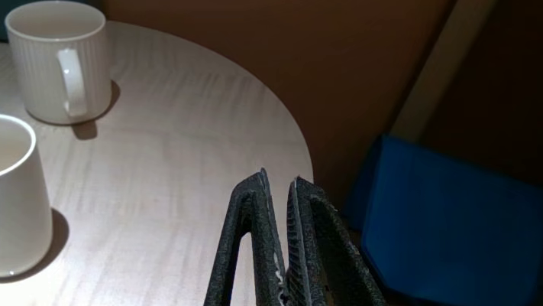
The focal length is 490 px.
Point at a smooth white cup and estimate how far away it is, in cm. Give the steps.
Location: (51, 94)
Endpoints: (53, 0), (67, 123)
Size in the image = √((67 - 53)² + (123 - 0)²) = 124 px
Real size ≈ 13.1 cm
Depth = focal length · real size / size in the image = 490 · 13.1 / 124 = 51.8 cm
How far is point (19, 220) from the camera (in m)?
0.333
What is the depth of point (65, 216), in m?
0.423
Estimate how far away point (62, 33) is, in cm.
52.5
